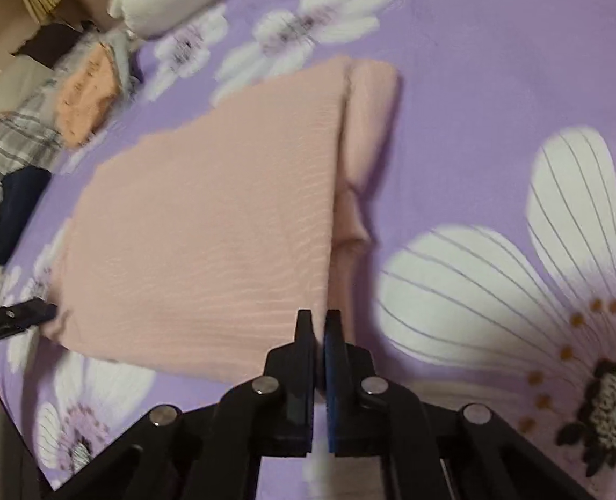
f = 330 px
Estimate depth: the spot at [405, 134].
17.7 cm
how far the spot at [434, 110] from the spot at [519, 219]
9.0 cm
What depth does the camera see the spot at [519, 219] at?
12.3 cm
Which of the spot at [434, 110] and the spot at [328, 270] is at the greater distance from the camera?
the spot at [434, 110]
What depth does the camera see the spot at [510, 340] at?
10.4 cm
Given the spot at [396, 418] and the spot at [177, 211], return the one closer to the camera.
the spot at [396, 418]
